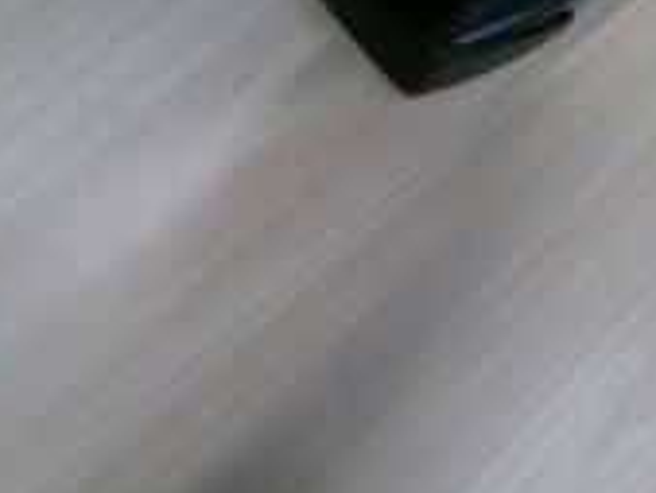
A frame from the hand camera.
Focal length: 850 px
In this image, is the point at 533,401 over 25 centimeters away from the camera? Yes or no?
No
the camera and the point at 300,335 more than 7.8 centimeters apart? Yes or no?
Yes
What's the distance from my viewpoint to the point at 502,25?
Approximately 19.8 centimeters
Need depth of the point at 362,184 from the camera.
Approximately 19.0 centimeters
